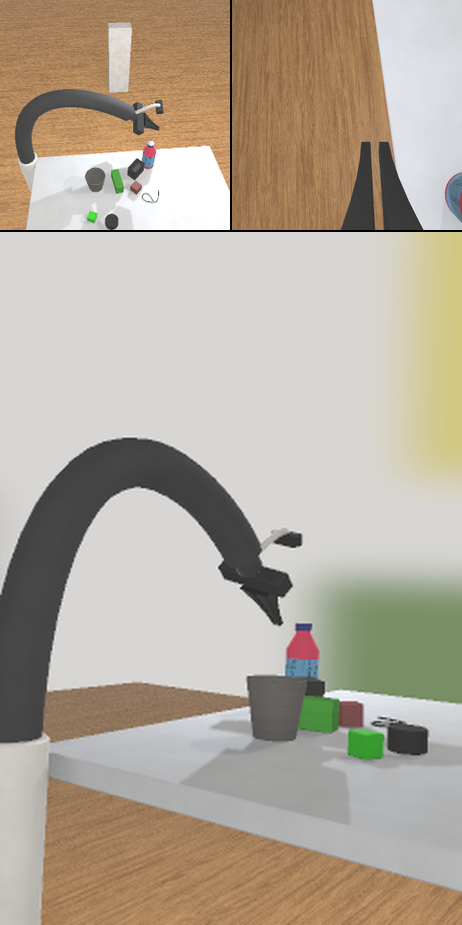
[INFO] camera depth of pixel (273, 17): 1.40 meters
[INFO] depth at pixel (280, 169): 1.12 meters
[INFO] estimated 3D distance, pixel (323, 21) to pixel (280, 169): 0.85 meters
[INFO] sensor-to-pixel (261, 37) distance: 1.38 meters
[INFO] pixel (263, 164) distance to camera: 1.15 meters
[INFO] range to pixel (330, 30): 1.25 meters
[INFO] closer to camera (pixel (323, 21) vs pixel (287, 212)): Pixel (287, 212)
